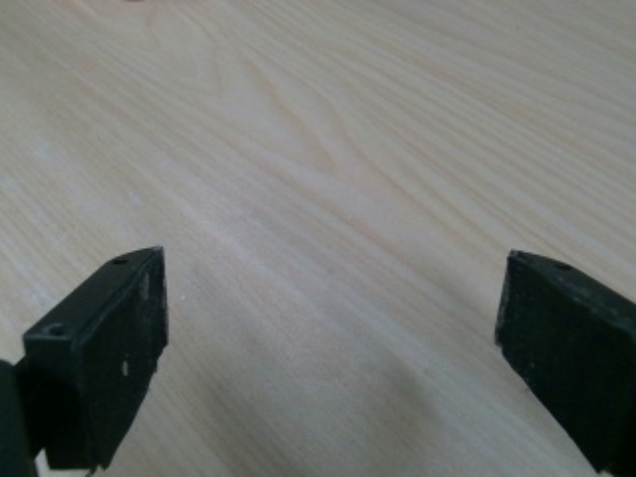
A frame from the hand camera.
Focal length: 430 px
Prompt: Tell me: the spot at pixel (249, 215) or the spot at pixel (507, 74), which is nearer the camera?
Response: It looks like the spot at pixel (249, 215) is nearer.

Prompt: distance from the spot at pixel (273, 420) to the spot at pixel (269, 305)?
Response: Roughly 31 mm.

Prompt: Please identify which of the spot at pixel (535, 217) and the spot at pixel (269, 305) is nearest the camera.
Response: the spot at pixel (269, 305)

Prompt: How far off is the spot at pixel (273, 420) from whoever took this picture?
Response: I'd estimate 110 mm.

Prompt: Now find how far the spot at pixel (273, 372) is from the spot at pixel (535, 217).
Response: I'd say 105 mm.

